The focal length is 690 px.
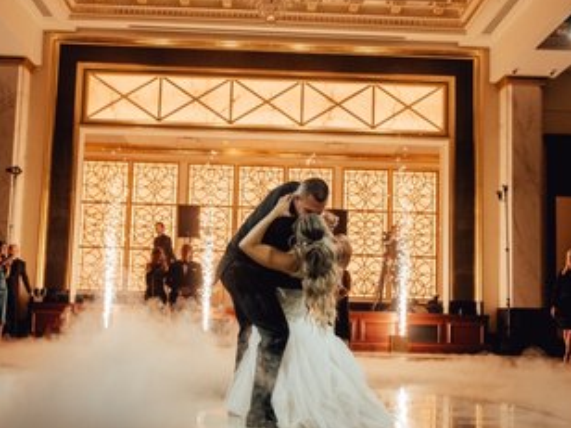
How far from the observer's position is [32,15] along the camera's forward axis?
31.7ft

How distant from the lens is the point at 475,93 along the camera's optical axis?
10331mm

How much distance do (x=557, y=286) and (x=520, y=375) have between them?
205 cm

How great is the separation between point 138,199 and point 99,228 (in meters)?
0.94

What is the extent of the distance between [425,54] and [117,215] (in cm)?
585

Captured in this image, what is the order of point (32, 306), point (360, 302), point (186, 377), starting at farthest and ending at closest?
1. point (360, 302)
2. point (32, 306)
3. point (186, 377)

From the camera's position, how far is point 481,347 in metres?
9.67

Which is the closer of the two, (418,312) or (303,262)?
(303,262)

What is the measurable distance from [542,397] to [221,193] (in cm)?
818

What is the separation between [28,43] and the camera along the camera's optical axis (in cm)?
971

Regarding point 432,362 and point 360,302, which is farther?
point 360,302

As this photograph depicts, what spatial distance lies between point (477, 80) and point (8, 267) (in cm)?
714

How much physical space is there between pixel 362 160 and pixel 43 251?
18.6 feet

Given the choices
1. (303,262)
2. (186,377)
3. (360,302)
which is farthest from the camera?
(360,302)

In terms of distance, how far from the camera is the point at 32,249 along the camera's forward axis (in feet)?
32.2

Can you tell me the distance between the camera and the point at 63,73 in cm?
1020

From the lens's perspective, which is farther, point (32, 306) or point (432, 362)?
point (32, 306)

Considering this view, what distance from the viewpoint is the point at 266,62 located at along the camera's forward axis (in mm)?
10341

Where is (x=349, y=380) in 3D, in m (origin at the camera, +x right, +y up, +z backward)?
(0.33, -0.87, -3.56)

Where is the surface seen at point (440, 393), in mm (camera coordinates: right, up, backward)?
(1149, -1336, -5053)

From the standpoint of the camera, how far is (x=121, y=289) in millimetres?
11897

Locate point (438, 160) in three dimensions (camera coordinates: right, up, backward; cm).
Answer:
(273, 95, -1233)

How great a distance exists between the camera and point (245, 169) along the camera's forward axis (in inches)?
491
